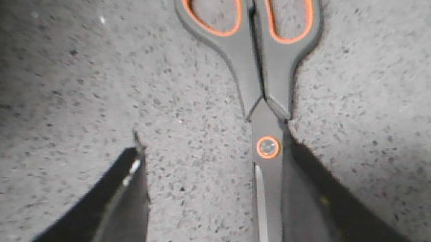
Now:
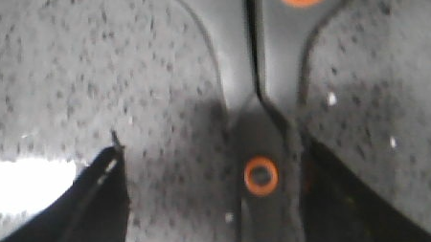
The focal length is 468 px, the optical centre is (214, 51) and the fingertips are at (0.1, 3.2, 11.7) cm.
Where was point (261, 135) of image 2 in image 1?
[267, 123]
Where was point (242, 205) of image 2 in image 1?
[256, 168]
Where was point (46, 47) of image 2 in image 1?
[128, 78]
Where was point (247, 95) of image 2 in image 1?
[257, 97]
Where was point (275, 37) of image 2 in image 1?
[273, 63]
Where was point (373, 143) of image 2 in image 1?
[345, 132]
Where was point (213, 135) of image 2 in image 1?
[235, 129]
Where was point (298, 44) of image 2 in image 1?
[288, 67]
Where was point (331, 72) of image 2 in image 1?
[313, 88]
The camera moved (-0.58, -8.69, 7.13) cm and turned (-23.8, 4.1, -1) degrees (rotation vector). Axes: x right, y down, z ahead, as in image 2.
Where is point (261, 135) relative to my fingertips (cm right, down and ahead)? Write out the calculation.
Match in image 1: (267, 123)
Lens distortion: small
With the camera's turn undone = (267, 123) rotated by (23.8, -4.1, 1) degrees = (234, -74)
Parallax in y = -74 - 135 = -209 px
Pixels from centre = -74 - 51 = -125 px
Depth = (focal length * move down - pixels from centre * move ahead) / parallax = (468 * (-8.69) - (-125) * 7.13) / (-209) = (-4066.92 - (-891.25)) / (-209) = -3175.67 / (-209) = 15.2 cm
Right of the camera = (x - centre x) * depth / focal length = (261 - 214) * 15.2 / 468 = 1.5 cm
Down from the camera = (y - centre y) * depth / focal length = (135 - 51) * 15.2 / 468 = 2.7 cm
From the fingertips = (right, down, depth) - fingertips = (1.5, 2.7, 15.2) - (0.1, 3.2, 11.7) = (1.4, -0.5, 3.5) cm
If I closed now, would that point be between the fingertips? no
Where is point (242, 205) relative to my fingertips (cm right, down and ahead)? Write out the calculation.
Match in image 1: (256, 168)
Lens distortion: small
With the camera's turn undone = (256, 168) rotated by (23.8, -4.1, 1) degrees = (221, -29)
Parallax in y = -29 - 205 = -234 px
Pixels from centre = -29 - 51 = -80 px
Depth = (focal length * move down - pixels from centre * move ahead) / parallax = (468 * (-8.69) - (-80) * 7.13) / (-234) = (-4066.92 - (-570.4)) / (-234) = -3496.52 / (-234) = 14.9 cm
Right of the camera = (x - centre x) * depth / focal length = (242 - 214) * 14.9 / 468 = 0.9 cm
Down from the camera = (y - centre y) * depth / focal length = (205 - 51) * 14.9 / 468 = 4.9 cm
From the fingertips = (right, down, depth) - fingertips = (0.9, 4.9, 14.9) - (0.1, 3.2, 11.7) = (0.8, 1.7, 3.2) cm
If I closed now, would that point be between the fingertips? no
